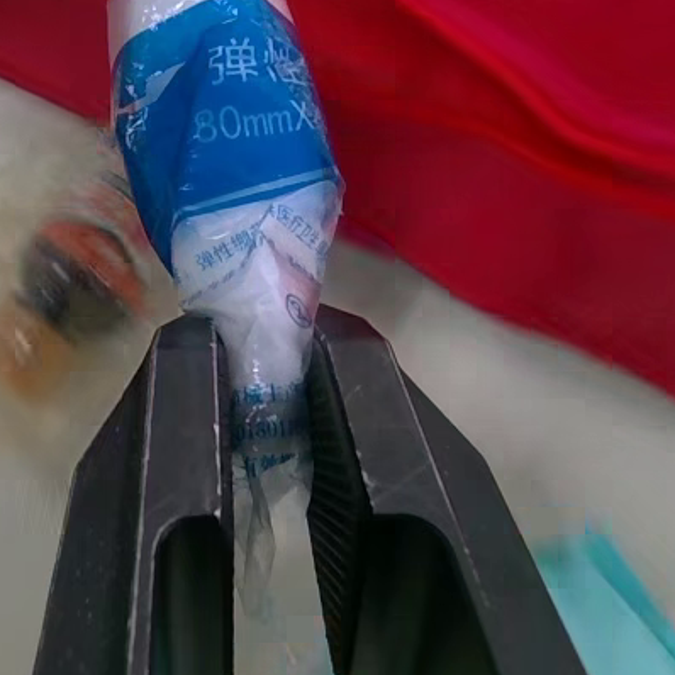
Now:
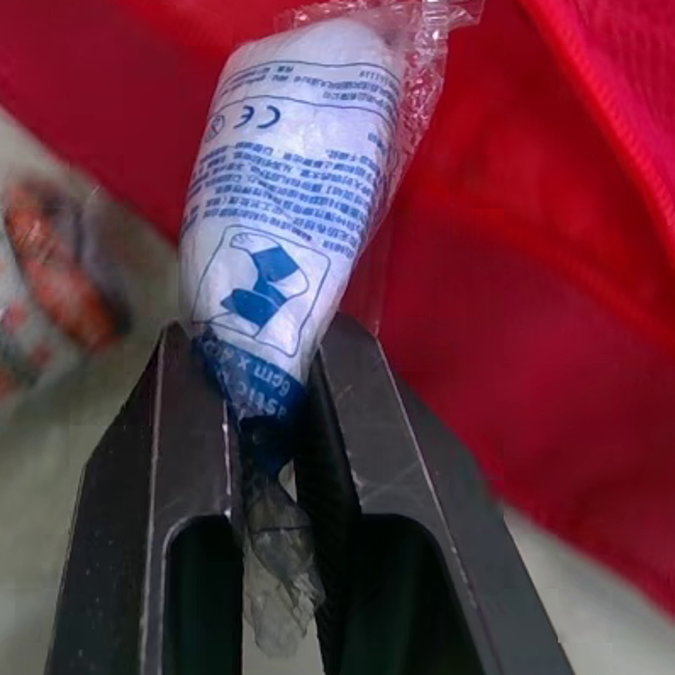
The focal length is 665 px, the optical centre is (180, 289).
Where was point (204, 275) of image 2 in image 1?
moved
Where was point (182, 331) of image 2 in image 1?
on the gripper
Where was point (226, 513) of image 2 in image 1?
on the gripper
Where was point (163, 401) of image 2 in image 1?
on the gripper
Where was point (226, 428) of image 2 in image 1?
on the gripper
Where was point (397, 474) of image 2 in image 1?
on the gripper
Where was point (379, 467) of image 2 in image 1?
on the gripper
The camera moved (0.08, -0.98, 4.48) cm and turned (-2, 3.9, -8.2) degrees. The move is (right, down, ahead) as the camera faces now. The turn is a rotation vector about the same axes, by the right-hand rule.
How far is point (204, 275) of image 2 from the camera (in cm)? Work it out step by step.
Same point in image 1: it moved, so can't triangulate
Depth ≈ 7.9 cm
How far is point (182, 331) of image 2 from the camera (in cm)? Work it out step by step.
Same point in image 1: it moves with the camera, so can't triangulate
Depth ≈ 8.4 cm
